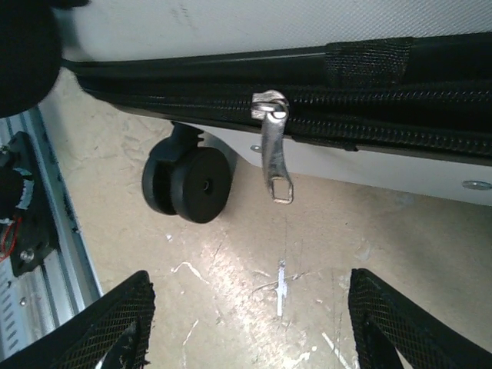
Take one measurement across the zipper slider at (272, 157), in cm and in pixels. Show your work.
Real span ≈ 4.1 cm
Edges: (268, 91), (275, 201)
Apparent span = √((275 − 268)² + (201 − 91)²) = 110 px
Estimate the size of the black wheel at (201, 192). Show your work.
Real span ≈ 5.5 cm
Edges: (201, 147), (201, 223)
Apparent span = 223 − 147 = 76 px
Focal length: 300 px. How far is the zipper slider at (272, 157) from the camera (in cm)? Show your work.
Distance = focal length × real span / apparent span = 300 × 4.1 / 110 = 11.2 cm
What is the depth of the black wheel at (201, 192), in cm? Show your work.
Distance = focal length × real span / apparent span = 300 × 5.5 / 76 = 21.7 cm
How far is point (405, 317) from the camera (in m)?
0.062
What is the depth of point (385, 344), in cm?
7.9
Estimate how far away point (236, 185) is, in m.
0.247
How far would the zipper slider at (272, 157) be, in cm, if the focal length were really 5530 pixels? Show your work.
Distance = focal length × real span / apparent span = 5530 × 4.1 / 110 = 206.1 cm
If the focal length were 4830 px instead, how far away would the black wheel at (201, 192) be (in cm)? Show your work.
Distance = focal length × real span / apparent span = 4830 × 5.5 / 76 = 349.5 cm
